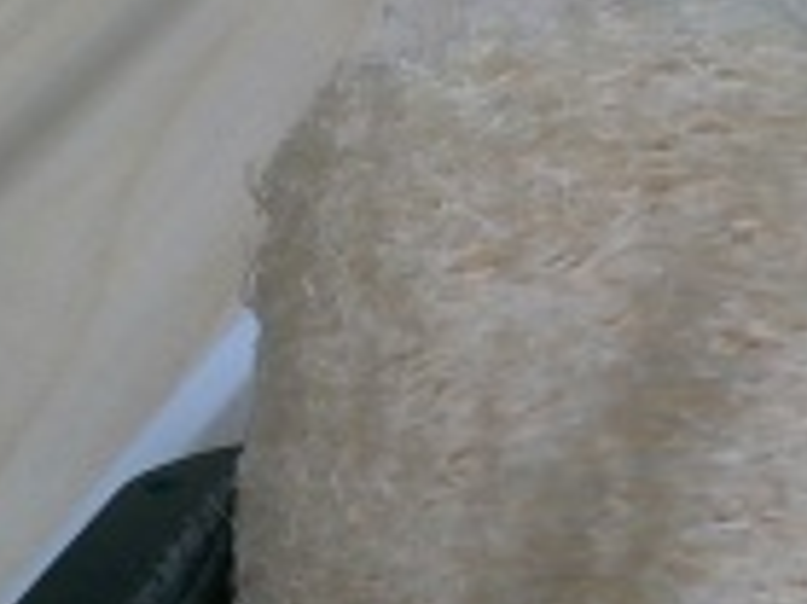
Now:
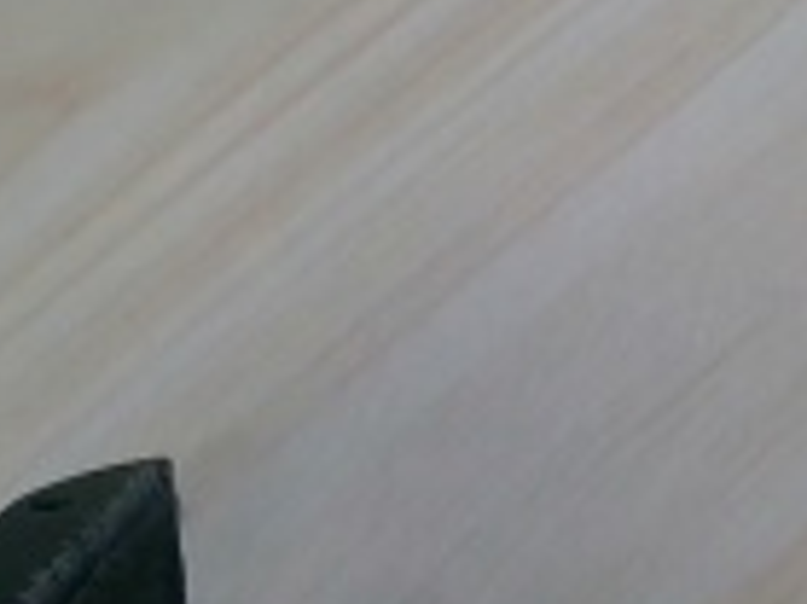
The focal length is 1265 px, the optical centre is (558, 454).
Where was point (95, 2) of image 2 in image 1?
out of view
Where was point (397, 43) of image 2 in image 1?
out of view
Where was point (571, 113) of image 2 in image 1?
out of view
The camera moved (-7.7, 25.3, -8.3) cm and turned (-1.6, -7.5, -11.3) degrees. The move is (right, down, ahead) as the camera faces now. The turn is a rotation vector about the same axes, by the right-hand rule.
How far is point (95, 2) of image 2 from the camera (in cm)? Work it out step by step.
Match in image 1: out of view, so can't triangulate
Depth by eye: about 14.9 cm
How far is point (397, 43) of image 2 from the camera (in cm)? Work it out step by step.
Match in image 1: out of view, so can't triangulate
Depth by eye: about 14.7 cm
